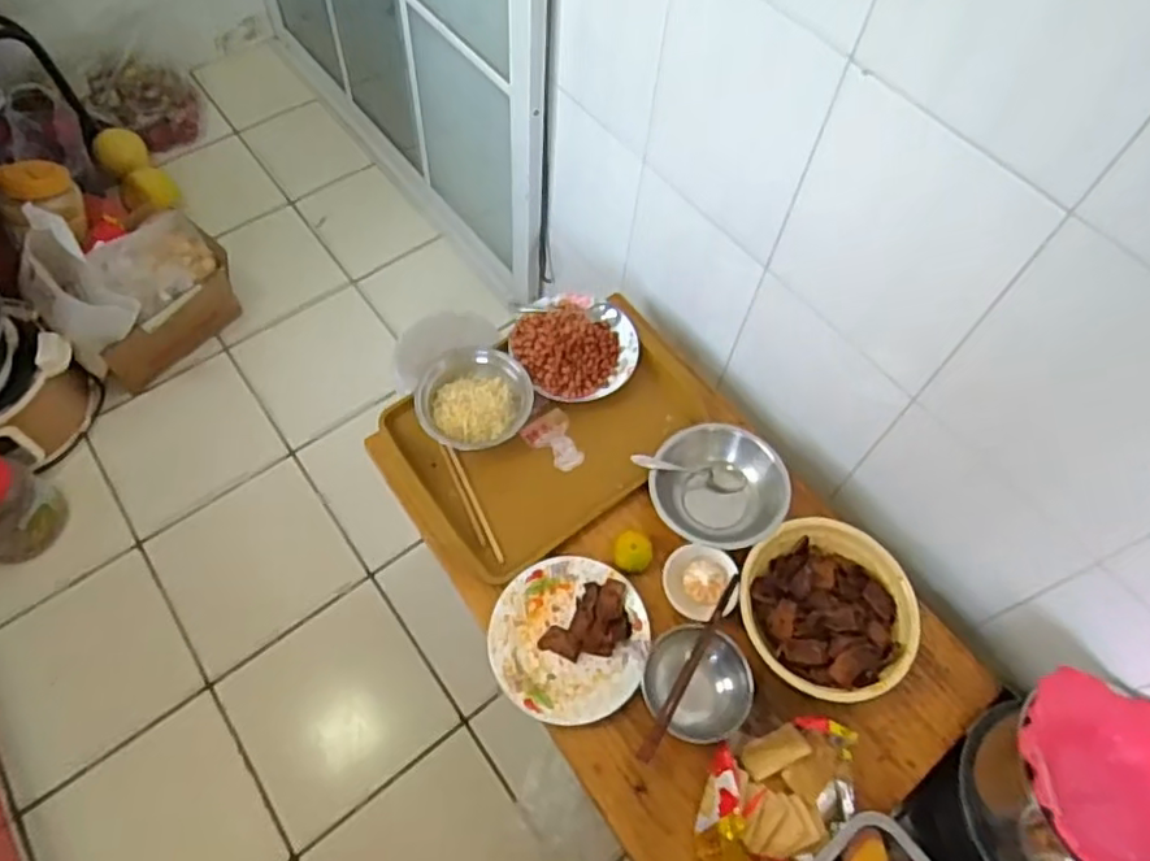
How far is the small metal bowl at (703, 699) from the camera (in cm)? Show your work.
Endpoints: (698, 627), (698, 745)
Real size ~ 14.3 cm
Size in the image = 745 - 627 = 118 px
Focal length ~ 780 px
Distance = focal length * real size / size in the image = 780 * 14.3 / 118 = 94.5 cm
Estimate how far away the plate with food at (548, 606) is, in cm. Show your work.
Endpoints: (568, 555), (568, 727)
Real size ~ 21.9 cm
Size in the image = 727 - 555 = 172 px
Distance = focal length * real size / size in the image = 780 * 21.9 / 172 = 99.3 cm
